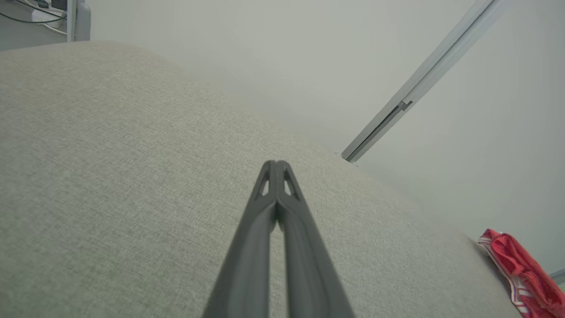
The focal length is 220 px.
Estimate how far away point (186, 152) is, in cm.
24.7
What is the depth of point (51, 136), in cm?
18.4
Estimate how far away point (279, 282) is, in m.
0.187
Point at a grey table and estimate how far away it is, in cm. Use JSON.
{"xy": [110, 176], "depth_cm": 18.4}
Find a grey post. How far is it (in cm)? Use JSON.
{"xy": [423, 75], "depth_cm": 61.3}
